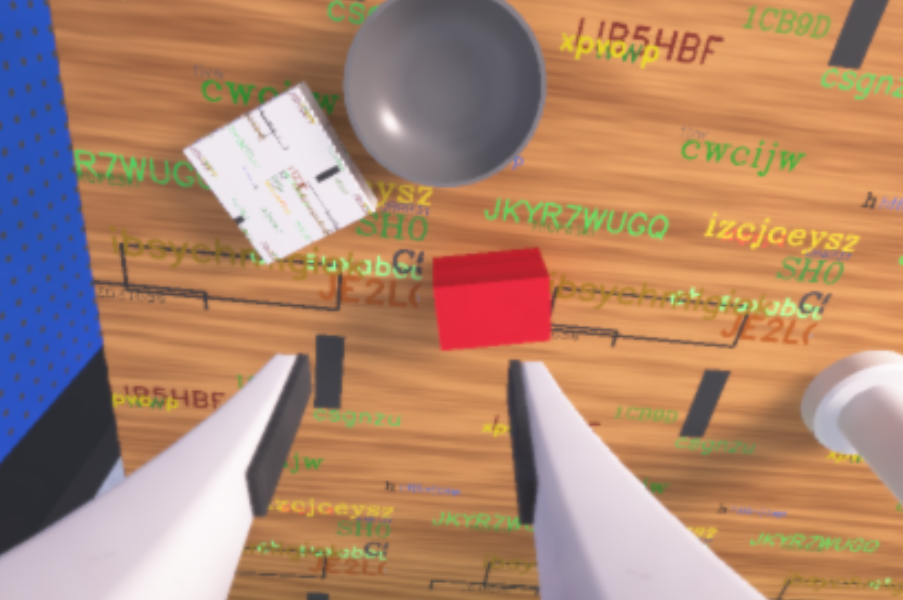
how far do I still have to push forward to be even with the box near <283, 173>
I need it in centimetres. 22.4
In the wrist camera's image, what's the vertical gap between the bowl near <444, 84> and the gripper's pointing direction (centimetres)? up 2.2
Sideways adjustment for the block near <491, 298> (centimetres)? right 3.0
